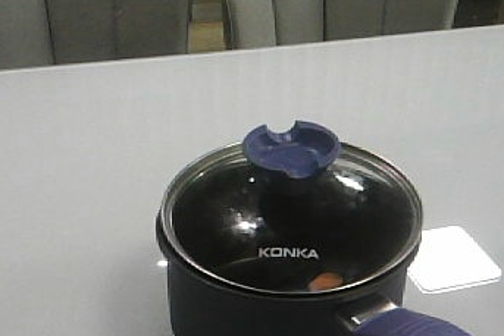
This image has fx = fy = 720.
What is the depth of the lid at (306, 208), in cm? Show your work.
True size ≈ 16.6 cm
Edges: (162, 208), (420, 208)
Apparent size = 420 − 162 = 258 px
Distance from the camera = focal length × true size / apparent size = 720 × 16.6 / 258 = 46.3 cm
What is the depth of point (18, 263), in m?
0.569
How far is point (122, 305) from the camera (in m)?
0.528
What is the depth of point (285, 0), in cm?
141.3
